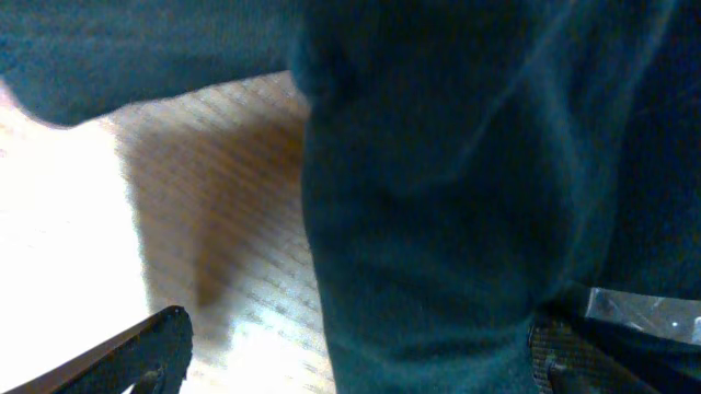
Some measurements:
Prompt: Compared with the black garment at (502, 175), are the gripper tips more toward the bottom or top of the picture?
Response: bottom

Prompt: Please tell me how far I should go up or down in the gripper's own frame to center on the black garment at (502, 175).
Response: up by 37 mm

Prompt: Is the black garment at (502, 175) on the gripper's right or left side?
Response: right

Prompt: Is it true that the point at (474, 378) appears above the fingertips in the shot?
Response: no

